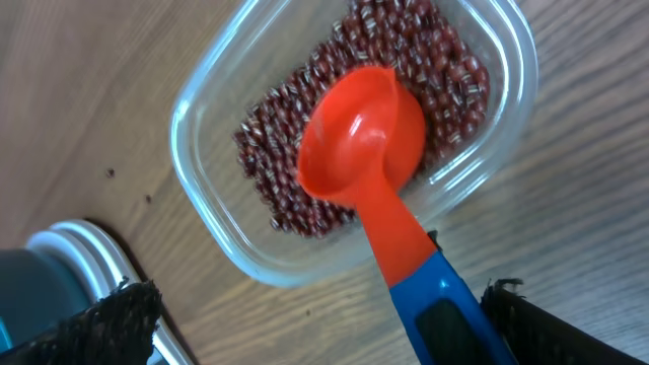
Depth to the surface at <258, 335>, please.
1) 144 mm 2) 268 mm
2
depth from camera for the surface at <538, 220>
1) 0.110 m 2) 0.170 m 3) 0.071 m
2
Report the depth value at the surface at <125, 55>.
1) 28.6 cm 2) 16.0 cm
1
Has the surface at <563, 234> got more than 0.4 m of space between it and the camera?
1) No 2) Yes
1
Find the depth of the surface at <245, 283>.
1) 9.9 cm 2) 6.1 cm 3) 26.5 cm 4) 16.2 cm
3
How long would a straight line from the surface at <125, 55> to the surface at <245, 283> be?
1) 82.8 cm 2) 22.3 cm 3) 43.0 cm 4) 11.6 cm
2
